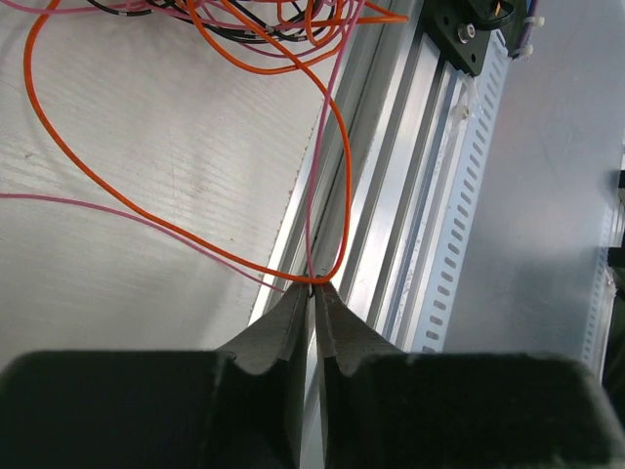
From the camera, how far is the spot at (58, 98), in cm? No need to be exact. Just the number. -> 13
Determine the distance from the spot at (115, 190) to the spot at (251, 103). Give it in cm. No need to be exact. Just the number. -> 7
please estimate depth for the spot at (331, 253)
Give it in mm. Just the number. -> 218
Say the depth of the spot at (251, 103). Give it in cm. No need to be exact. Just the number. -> 18
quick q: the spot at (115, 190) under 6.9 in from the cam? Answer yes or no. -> yes
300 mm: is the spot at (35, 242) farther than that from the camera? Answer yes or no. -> no
